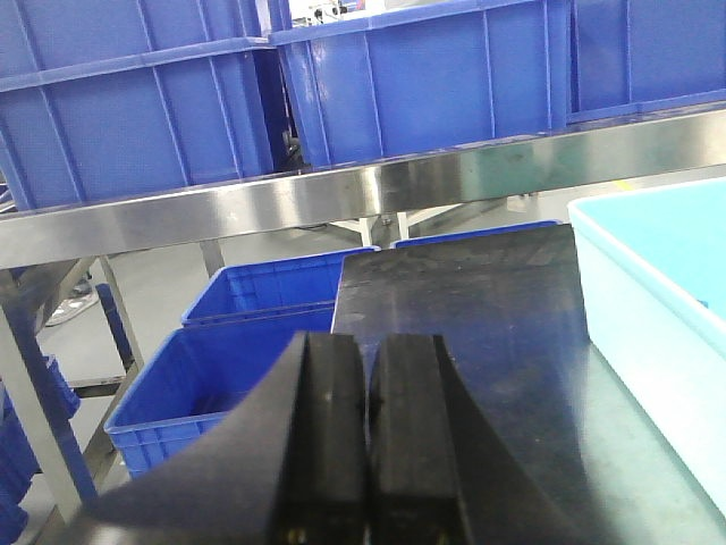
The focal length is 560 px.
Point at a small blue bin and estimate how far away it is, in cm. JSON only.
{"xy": [424, 78], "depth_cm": 65.4}
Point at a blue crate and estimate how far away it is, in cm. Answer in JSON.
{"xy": [202, 371], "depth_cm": 112.3}
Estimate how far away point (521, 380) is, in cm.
37.5
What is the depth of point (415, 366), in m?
0.102
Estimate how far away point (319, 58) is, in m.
0.649
